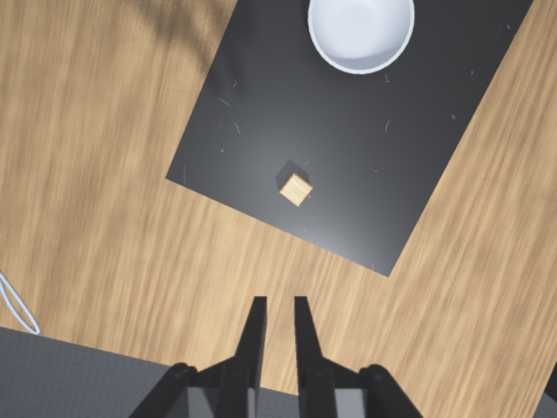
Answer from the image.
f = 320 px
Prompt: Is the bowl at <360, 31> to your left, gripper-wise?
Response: no

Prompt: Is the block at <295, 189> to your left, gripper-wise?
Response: no

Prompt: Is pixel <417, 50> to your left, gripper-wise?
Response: no

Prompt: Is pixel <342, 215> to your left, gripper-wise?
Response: no

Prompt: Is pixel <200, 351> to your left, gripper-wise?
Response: yes

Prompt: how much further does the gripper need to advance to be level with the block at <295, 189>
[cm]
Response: 16.4 centimetres

